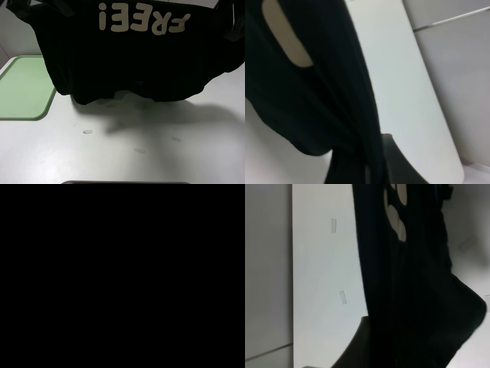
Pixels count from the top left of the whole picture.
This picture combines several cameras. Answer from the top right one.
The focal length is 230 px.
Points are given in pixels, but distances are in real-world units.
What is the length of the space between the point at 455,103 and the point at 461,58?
13.8 centimetres

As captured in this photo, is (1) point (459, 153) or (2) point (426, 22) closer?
(2) point (426, 22)

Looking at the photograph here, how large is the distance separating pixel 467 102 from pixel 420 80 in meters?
0.127

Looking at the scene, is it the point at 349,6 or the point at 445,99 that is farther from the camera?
the point at 445,99

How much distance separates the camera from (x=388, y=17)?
52.1 centimetres

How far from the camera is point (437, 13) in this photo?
0.516 meters

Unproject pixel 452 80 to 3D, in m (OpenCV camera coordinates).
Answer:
(0.208, -0.029, 0.578)

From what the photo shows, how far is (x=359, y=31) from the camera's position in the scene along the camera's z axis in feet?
1.580

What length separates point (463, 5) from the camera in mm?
462

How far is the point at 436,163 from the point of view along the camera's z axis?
615 millimetres

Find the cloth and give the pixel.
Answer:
(321, 87)

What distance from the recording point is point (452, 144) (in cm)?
64.9

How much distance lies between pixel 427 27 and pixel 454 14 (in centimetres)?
7.8

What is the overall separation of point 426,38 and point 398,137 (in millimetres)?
250

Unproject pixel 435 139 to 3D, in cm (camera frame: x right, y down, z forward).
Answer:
(17.5, 12.4, 61.3)

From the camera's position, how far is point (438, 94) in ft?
2.096

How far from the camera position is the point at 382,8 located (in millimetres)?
512

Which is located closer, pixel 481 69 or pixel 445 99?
pixel 481 69
